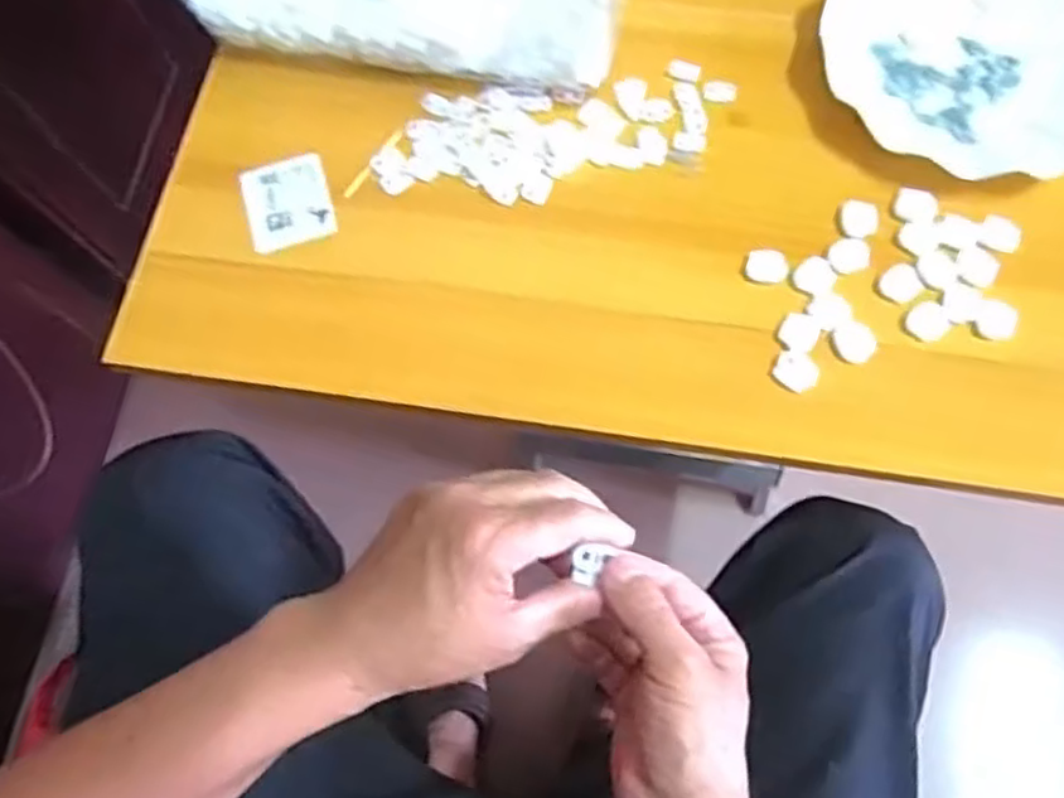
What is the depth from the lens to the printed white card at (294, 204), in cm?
51.7
